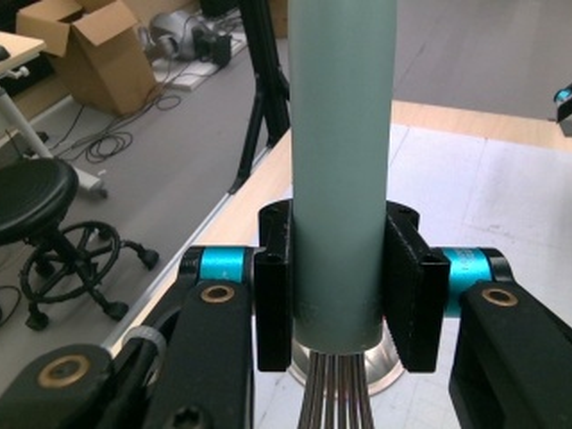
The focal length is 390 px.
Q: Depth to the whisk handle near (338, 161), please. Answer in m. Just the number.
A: 0.084
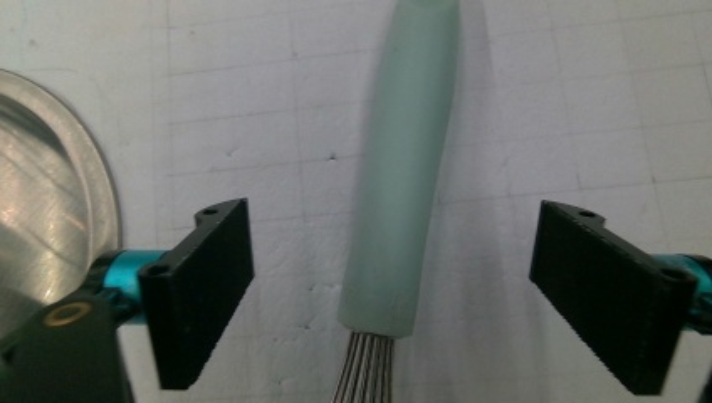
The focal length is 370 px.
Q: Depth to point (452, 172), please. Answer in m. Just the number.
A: 0.127
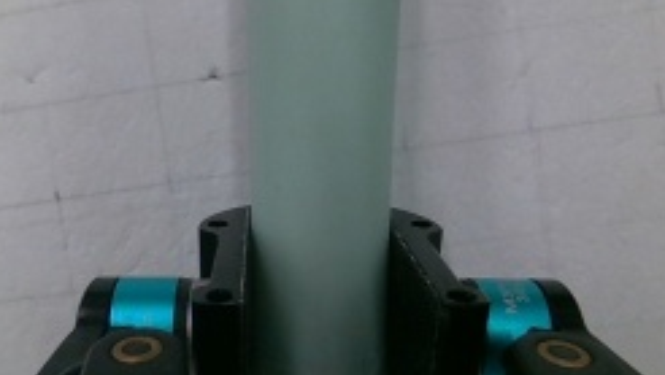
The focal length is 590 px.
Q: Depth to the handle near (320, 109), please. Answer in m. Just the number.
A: 0.084
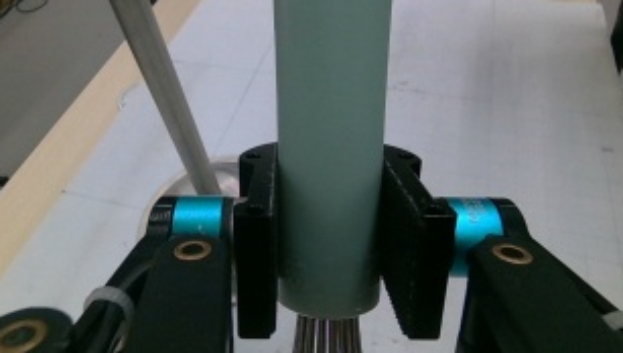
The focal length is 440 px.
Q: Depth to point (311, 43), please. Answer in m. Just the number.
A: 0.081
